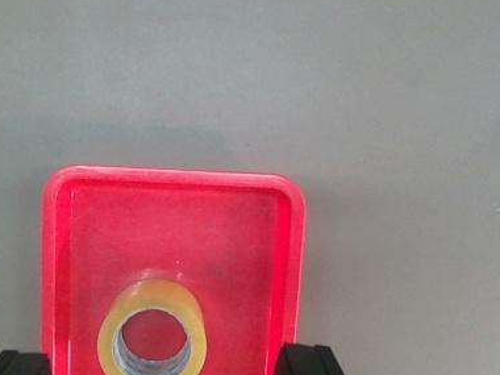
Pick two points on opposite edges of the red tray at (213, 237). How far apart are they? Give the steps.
Actual span ≈ 26.0 cm
Edge pixels: (42, 317), (294, 326)
Span in pixels = √((294 - 42)² + (326 - 317)²) = 252 px
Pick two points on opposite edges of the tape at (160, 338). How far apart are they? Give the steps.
Actual span ≈ 10.7 cm
Edge pixels: (98, 338), (205, 338)
Span in pixels = 205 - 98 = 107 px
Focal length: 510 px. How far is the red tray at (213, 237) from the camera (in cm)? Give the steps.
Depth = focal length · actual span / span in pixels = 510 · 26.0 / 252 = 52.6 cm
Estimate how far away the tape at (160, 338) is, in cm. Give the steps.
Depth = focal length · actual span / span in pixels = 510 · 10.7 / 107 = 51.0 cm
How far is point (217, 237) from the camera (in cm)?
54.5
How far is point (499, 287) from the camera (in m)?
0.557
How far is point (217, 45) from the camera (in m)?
0.521
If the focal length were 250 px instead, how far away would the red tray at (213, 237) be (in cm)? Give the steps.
Depth = focal length · actual span / span in pixels = 250 · 26.0 / 252 = 25.8 cm
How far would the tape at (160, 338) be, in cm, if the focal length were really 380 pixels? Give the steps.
Depth = focal length · actual span / span in pixels = 380 · 10.7 / 107 = 38.0 cm
